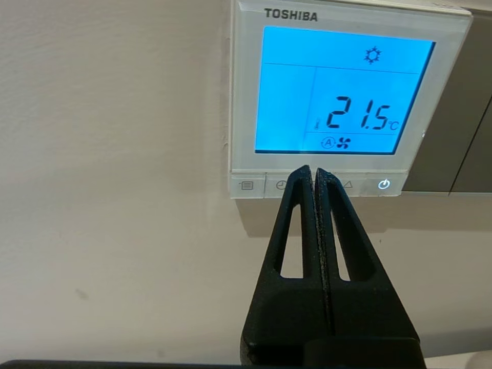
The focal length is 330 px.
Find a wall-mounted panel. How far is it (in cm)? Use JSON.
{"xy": [339, 18], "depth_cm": 11.3}
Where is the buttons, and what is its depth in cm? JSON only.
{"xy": [246, 185], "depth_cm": 14.9}
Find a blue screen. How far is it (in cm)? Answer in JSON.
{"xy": [342, 93], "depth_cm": 13.1}
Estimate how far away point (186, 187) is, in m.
0.167
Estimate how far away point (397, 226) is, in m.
0.209
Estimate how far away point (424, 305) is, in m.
0.272
